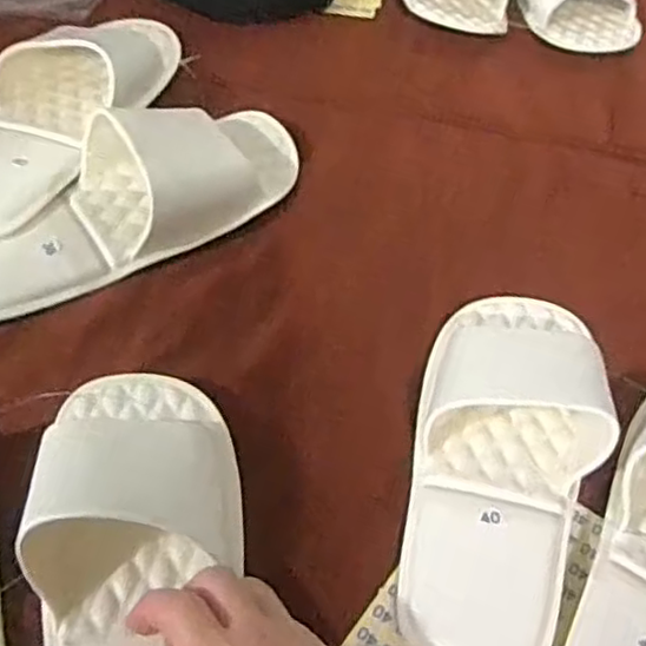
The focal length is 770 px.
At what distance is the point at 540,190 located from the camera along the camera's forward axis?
574 millimetres

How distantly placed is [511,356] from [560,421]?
48 millimetres

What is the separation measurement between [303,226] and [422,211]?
8.7cm

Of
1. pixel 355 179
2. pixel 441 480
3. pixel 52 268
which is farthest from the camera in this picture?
pixel 355 179

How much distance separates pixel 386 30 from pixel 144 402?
446 millimetres

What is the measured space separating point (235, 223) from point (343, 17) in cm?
29.9

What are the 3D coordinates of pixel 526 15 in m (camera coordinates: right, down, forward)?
(0.186, -0.281, 0.718)

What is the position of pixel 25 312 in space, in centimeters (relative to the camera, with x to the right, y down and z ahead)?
(-19.1, -0.6, 49.0)

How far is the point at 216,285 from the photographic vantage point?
518mm

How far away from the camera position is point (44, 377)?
0.466 meters

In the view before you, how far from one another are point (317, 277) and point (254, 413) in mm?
114

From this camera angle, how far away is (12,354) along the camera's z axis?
47.7 cm

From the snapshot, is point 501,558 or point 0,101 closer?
point 501,558

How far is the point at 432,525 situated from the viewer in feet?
1.364

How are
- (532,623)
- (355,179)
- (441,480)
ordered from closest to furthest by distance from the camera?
(532,623) → (441,480) → (355,179)

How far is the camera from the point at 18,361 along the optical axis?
1.552 ft

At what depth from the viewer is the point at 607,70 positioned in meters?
0.692

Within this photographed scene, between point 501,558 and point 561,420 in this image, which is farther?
point 561,420

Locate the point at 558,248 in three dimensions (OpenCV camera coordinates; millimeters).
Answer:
(164, -52, 544)

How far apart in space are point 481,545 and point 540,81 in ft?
1.418

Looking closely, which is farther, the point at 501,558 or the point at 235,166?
the point at 235,166

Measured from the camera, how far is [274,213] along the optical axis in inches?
21.89

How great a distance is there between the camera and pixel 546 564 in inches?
15.81
